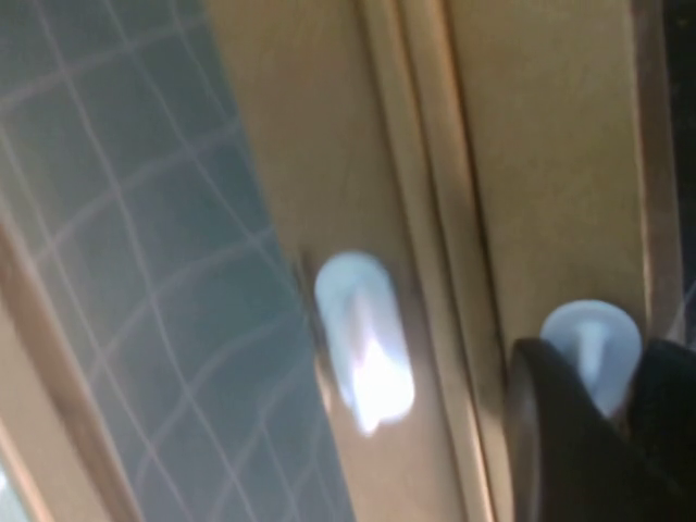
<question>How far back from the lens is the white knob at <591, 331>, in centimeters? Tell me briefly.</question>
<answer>Approximately 10.9 centimetres.</answer>
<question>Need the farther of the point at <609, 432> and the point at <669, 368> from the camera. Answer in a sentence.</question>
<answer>The point at <669, 368> is deeper.</answer>
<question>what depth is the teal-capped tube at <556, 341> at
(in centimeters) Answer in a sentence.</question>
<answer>This image doesn't seem to have a teal-capped tube in it.</answer>
